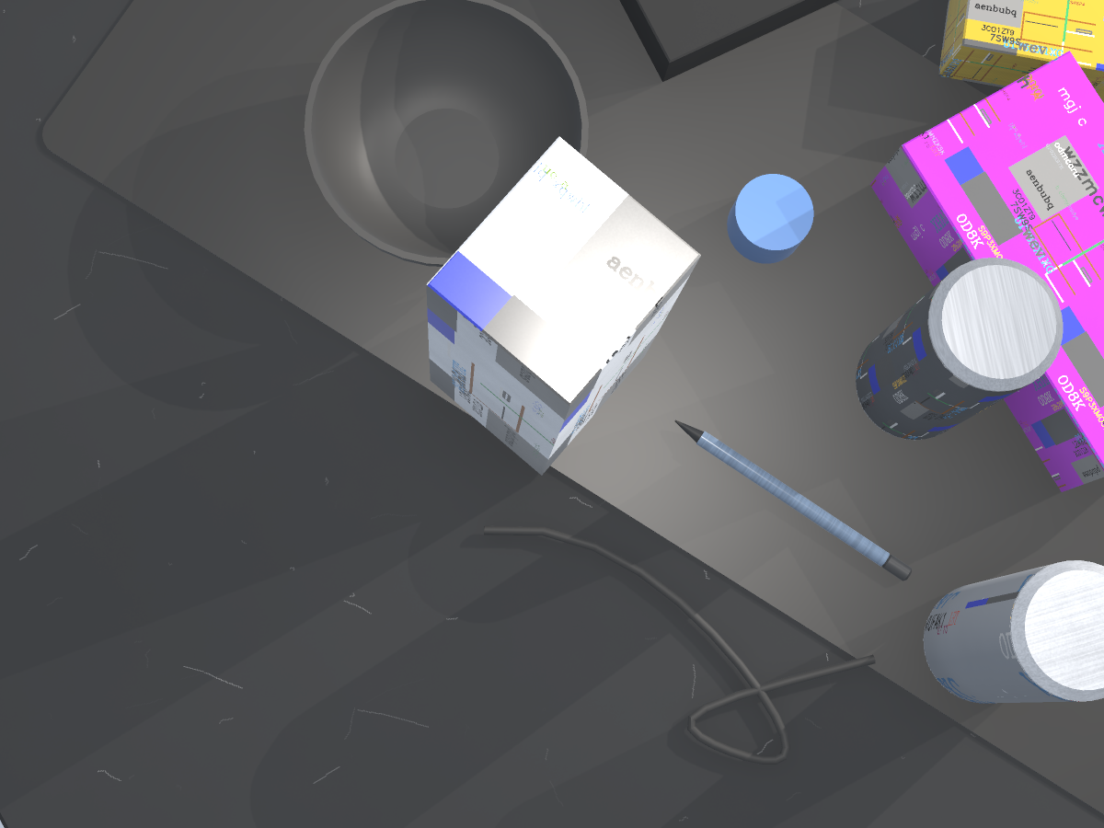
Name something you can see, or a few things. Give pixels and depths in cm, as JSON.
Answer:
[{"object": "can", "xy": [1022, 637], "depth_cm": 67.6}, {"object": "pen", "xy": [798, 502], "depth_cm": 80.8}]

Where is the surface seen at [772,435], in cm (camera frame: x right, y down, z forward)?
(10.0, 1.0, 81.9)

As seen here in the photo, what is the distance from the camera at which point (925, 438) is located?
2.674 ft

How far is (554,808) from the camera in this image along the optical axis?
2.585ft

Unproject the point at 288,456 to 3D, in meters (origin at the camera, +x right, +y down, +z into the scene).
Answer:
(-0.118, 0.019, 0.806)

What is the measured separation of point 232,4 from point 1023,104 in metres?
0.363

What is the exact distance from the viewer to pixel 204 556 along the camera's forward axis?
797mm

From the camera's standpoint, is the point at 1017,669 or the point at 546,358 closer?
the point at 546,358

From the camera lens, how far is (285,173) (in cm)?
82.6

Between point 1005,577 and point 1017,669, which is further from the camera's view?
point 1005,577

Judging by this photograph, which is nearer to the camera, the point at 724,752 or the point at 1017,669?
the point at 1017,669

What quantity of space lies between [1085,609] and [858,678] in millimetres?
149

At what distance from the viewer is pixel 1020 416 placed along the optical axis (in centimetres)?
81.9

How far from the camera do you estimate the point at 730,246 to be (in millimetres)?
833

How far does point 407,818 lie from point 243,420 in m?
0.190

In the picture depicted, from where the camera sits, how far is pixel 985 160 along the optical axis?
2.570 ft

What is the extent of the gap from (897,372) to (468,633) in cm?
21.9

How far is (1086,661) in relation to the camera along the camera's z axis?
675 millimetres
